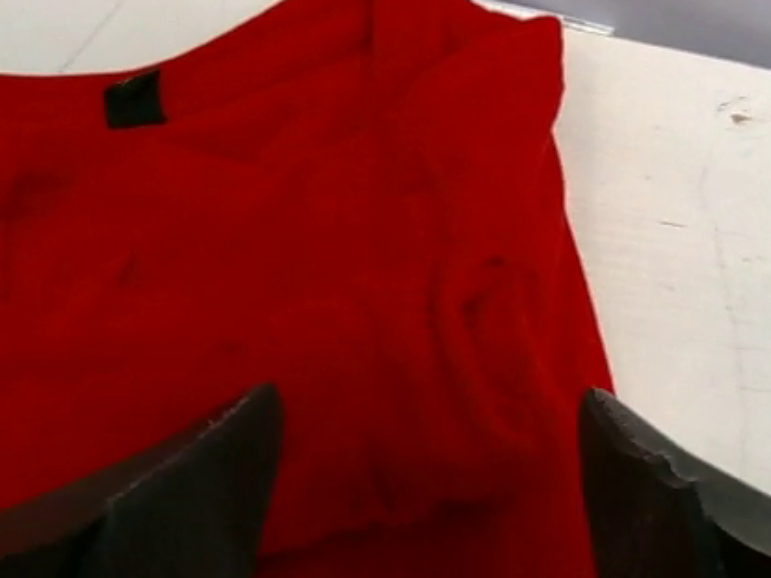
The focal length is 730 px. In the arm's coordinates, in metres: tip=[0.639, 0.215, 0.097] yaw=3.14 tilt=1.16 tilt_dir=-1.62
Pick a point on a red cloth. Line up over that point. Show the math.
Red cloth: pixel (339, 231)
Where the gripper would land: (417, 431)
Offset right in the picture ≈ -0.024 m
Offset up in the picture ≈ 0.058 m
Picture right, in the arm's axes = (cos(yaw), sin(yaw)) = (cos(3.14), sin(3.14)) = (-1.000, 0.002)
Picture up, in the arm's axes = (-sin(yaw), cos(yaw)) = (-0.002, -1.000)
Move = offset right × picture right + offset up × picture up = -0.024 × (-1.000, 0.002) + 0.058 × (-0.002, -1.000) = (0.024, -0.058) m
New position = tip + move = (0.639, 0.215) + (0.024, -0.058) = (0.663, 0.157) m
Distance to move = √(0.024² + (-0.058)²) = 0.063 m
Lined up before moving (within 0.02 m)? 0.063 ≥ 0.02, so no
